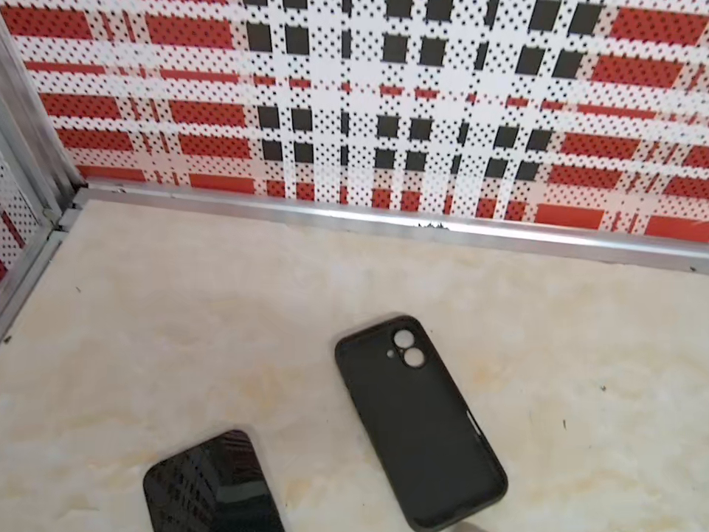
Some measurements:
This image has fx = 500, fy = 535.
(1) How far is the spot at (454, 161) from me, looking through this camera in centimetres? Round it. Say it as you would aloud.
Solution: Fifty centimetres
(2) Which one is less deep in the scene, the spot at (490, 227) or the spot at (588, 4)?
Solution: The spot at (588, 4)
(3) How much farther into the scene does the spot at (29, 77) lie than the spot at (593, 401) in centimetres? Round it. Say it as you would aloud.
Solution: Nine centimetres
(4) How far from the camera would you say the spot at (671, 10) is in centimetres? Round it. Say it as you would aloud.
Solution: Thirty-nine centimetres
